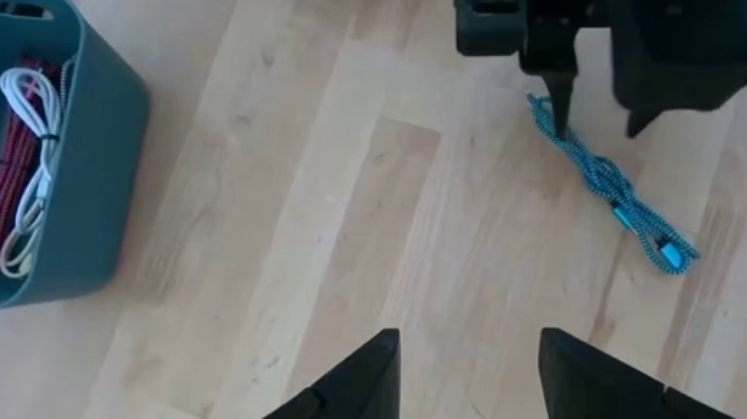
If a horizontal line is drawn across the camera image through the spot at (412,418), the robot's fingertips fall above it.
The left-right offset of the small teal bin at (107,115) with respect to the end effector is 23 centimeters to the left.
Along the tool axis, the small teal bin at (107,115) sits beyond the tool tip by 23 centimeters.
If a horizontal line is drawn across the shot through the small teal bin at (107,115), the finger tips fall below it.
